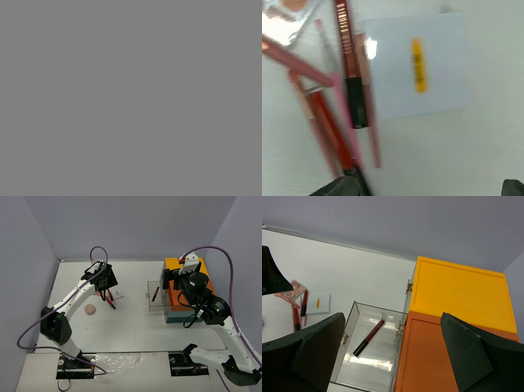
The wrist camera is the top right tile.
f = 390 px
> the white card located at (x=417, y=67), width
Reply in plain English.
Maybe 7.5 cm.
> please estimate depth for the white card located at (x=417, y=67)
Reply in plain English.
Somewhere near 29.8 cm.
